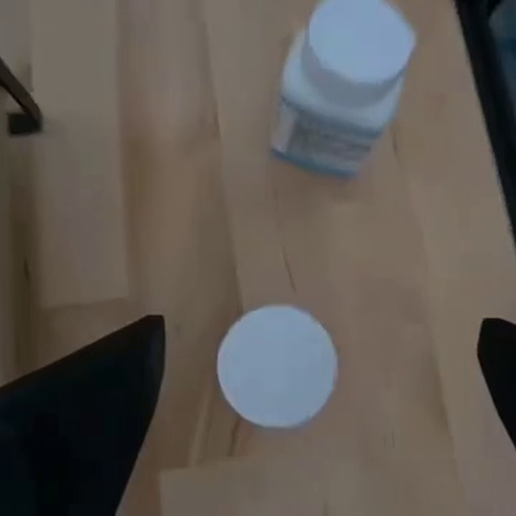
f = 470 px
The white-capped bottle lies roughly 0.10 meters from the fingertips.
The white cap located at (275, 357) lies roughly 0.04 meters from the fingertips.
